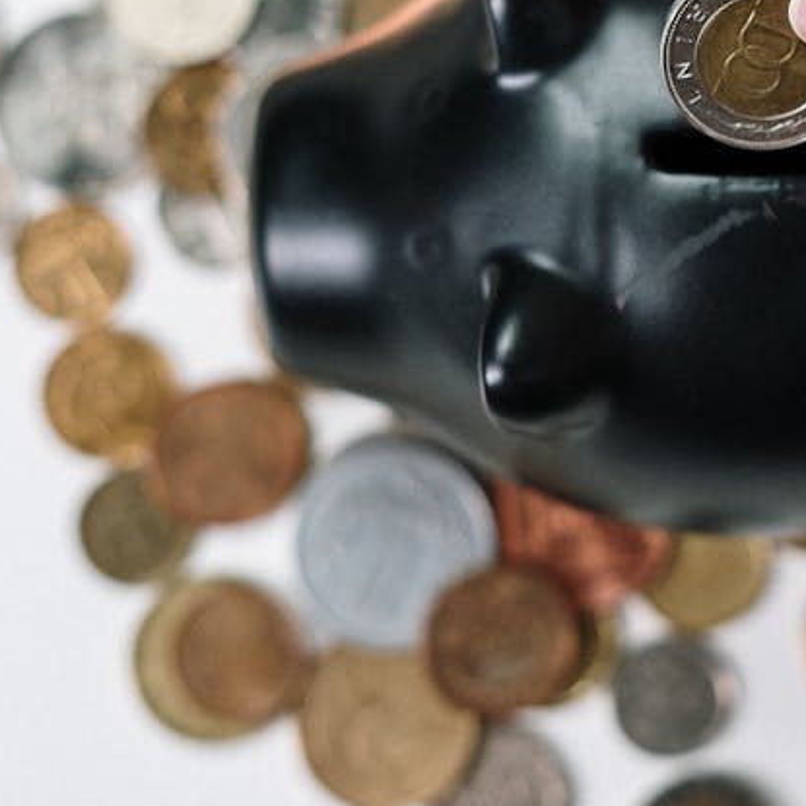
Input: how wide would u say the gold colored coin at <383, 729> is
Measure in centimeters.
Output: around 2.5 cm
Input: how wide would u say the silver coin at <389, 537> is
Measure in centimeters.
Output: around 2.6 cm
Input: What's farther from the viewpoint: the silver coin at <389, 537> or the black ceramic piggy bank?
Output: the silver coin
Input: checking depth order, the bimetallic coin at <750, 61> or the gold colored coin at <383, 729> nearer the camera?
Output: the bimetallic coin
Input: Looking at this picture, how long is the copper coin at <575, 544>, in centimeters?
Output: around 2.5 cm
